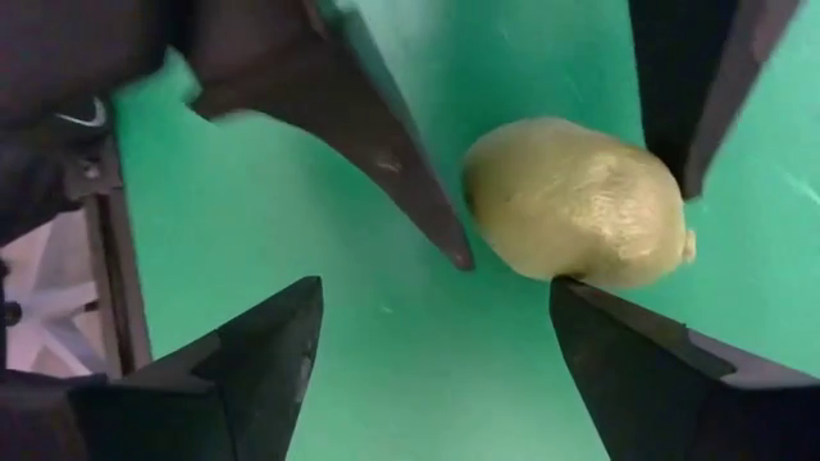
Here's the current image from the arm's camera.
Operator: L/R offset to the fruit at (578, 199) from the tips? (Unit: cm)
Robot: 3.0 to the right
